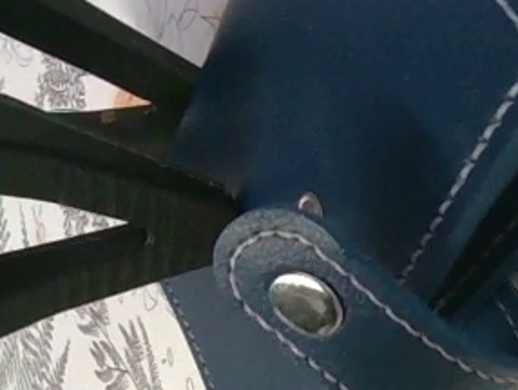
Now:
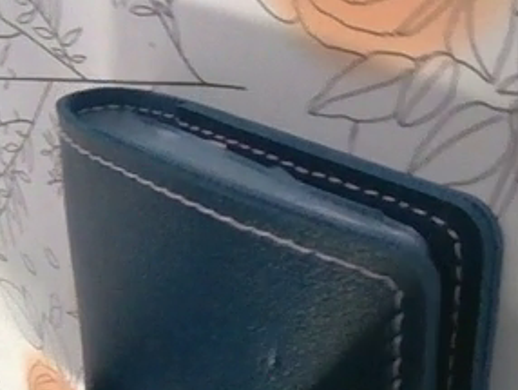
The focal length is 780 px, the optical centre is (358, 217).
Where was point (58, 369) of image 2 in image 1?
hidden
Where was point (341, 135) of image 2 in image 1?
out of view
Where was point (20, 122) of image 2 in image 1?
out of view
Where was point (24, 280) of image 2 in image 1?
out of view
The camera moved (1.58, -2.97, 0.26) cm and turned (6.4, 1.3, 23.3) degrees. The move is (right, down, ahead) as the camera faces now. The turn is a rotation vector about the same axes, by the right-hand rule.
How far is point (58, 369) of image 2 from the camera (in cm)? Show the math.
In image 1: hidden, so can't triangulate
Depth ~ 19.5 cm
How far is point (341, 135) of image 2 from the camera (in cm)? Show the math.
In image 1: out of view, so can't triangulate
Depth ~ 9.9 cm
